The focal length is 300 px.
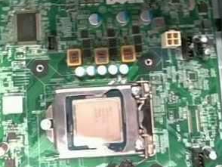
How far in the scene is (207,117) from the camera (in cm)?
21.5

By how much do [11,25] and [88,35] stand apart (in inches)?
2.12

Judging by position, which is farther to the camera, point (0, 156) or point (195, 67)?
point (195, 67)

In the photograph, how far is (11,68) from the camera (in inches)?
7.98

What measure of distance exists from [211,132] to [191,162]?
0.081 feet

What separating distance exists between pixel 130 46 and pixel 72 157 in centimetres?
8.4

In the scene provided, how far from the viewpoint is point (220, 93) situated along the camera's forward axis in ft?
0.707

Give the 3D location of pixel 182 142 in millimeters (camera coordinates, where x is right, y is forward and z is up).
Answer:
(49, 214, -40)

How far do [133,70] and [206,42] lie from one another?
2.18 inches

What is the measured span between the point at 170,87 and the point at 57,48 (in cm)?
8.4

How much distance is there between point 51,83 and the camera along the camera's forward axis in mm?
205

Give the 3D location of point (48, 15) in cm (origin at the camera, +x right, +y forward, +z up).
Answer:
(-4.4, 20.4, 4.8)

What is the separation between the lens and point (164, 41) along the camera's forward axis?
0.670ft

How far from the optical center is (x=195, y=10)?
0.213 m

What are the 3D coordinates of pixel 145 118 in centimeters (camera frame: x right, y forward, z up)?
(2.3, 20.9, -2.3)

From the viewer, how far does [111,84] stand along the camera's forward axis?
0.207 metres

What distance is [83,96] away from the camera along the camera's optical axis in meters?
0.202

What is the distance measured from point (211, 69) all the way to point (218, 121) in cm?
3.6

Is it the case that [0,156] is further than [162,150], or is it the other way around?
[162,150]

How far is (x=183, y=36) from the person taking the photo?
212 mm
